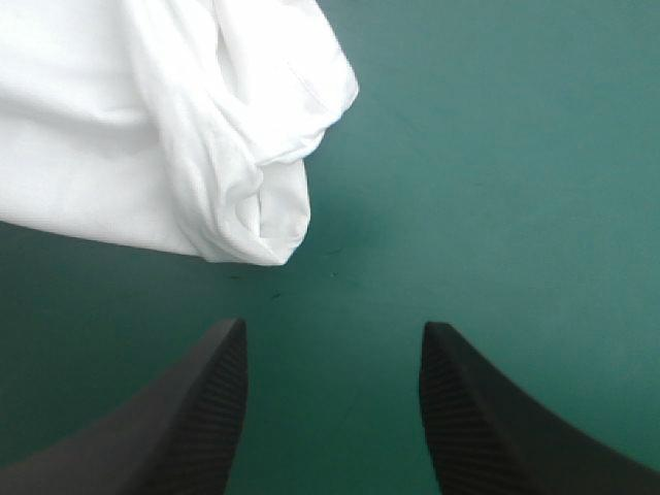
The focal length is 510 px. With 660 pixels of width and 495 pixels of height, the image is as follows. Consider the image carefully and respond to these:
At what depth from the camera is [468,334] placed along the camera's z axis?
0.22 m

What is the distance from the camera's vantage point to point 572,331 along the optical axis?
0.23 meters

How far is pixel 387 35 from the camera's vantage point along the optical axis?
0.21 metres

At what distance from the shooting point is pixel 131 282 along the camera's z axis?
0.677ft

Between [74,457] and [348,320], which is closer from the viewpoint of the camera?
[74,457]

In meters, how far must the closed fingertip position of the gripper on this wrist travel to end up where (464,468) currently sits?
0.04

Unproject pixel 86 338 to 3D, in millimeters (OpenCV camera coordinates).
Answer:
(-97, 46, 206)

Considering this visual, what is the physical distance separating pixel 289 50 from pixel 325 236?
76 millimetres

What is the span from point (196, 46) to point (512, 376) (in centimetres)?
19.2

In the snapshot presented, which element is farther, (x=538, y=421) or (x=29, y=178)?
(x=29, y=178)

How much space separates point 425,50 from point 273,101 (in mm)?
67

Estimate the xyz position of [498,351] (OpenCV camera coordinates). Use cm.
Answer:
(7.5, 5.6, 22.6)

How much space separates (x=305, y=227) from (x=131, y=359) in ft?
0.29

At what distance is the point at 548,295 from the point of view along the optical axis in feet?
0.74

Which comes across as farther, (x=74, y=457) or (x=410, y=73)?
(x=410, y=73)

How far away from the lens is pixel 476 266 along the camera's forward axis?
0.22 meters

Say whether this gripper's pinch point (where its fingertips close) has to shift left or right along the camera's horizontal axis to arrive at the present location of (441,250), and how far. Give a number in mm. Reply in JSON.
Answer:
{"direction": "right", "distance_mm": 47}

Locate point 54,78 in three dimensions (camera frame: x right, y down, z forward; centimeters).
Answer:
(-10.4, -5.5, 19.6)

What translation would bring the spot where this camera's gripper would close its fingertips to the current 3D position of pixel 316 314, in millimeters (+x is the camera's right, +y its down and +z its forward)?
(-7, 6, 93)

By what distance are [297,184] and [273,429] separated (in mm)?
106

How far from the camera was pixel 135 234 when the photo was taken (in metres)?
0.20

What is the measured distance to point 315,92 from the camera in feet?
0.66

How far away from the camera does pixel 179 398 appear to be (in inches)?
3.29

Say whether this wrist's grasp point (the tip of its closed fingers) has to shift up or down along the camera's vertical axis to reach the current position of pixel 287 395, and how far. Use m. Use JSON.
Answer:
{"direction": "down", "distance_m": 0.041}

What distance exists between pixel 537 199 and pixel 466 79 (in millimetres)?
60
